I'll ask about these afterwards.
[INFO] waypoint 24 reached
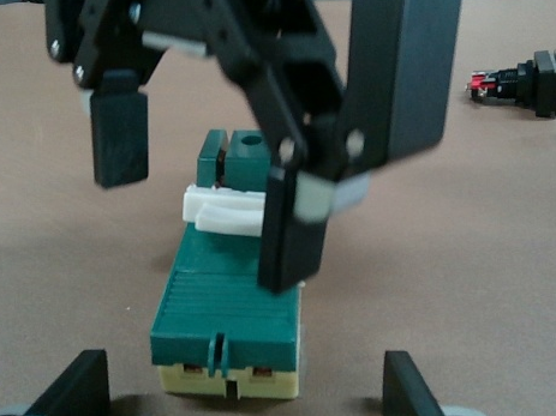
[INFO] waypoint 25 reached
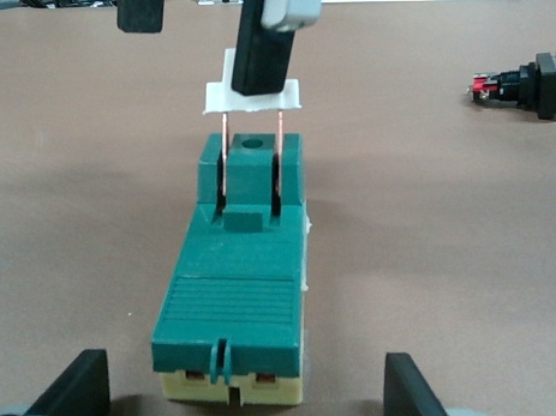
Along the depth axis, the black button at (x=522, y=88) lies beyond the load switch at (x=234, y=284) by 179 mm.
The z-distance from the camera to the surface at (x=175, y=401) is 150 mm.
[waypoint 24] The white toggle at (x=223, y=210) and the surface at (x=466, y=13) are 558 mm apart.
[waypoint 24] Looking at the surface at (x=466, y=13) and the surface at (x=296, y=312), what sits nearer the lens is the surface at (x=296, y=312).
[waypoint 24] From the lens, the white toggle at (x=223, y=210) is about 151 mm away.
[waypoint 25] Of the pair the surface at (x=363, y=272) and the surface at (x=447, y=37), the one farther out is the surface at (x=447, y=37).
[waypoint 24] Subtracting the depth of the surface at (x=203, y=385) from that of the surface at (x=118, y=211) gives 91 mm.
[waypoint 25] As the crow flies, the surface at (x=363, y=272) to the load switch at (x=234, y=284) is 69 mm.
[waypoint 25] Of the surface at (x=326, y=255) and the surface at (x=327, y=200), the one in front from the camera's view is the surface at (x=326, y=255).
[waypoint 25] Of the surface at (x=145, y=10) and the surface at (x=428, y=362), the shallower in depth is the surface at (x=428, y=362).
